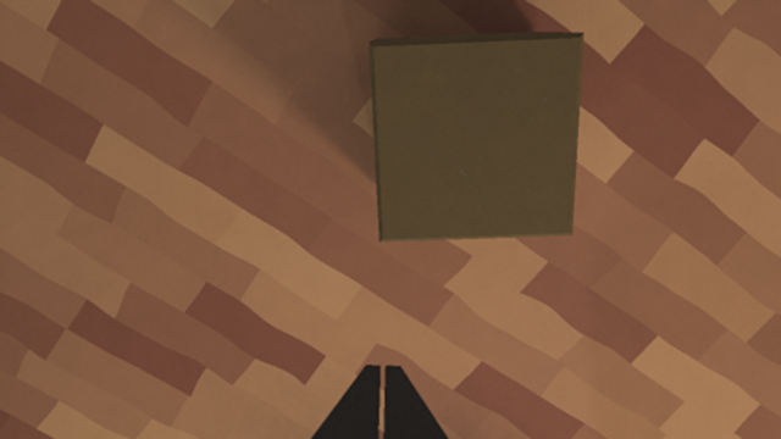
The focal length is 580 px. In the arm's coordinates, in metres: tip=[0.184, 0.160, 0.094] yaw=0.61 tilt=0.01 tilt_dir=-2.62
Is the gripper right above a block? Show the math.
Block: pixel (476, 134)
Going straight down, the gripper lands at: (390, 223)
Error right in the image: about 0.023 m
Error up in the image: about 0.046 m
Image right, in the arm's axes = (cos(yaw), sin(yaw)) = (cos(0.61), sin(0.61)) = (0.820, 0.573)
Image up, in the arm's axes = (-sin(yaw), cos(yaw)) = (-0.573, 0.820)
Move = error right * image right + error up * image up = 0.023 * (0.820, 0.573) + 0.046 * (-0.573, 0.820) = (-0.007, 0.051) m
Target = tip + move = (0.184, 0.160) + (-0.007, 0.051) = (0.177, 0.211) m
Distance to move = sqrt((-0.007)^2 + 0.051^2) = 0.051 m
Lined up (within 0.02 m)? 0.051 >= 0.02, so no
